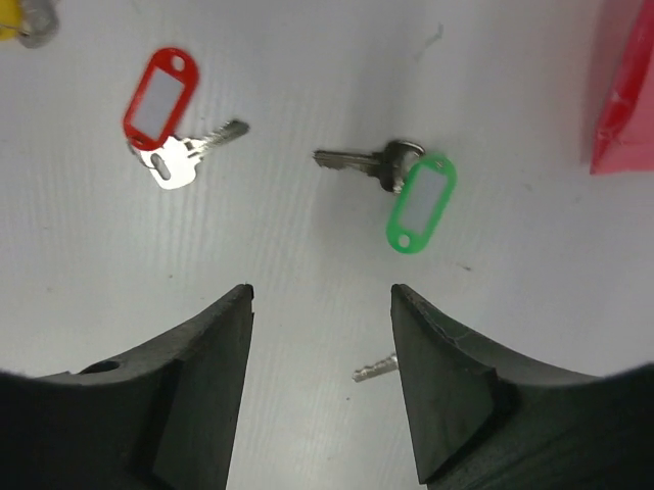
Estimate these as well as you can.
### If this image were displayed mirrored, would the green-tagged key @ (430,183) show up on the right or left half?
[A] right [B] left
[B]

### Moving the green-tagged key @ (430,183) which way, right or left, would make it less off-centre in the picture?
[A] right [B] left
[B]

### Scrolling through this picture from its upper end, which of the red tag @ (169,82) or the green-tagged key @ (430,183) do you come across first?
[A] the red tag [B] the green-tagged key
[A]

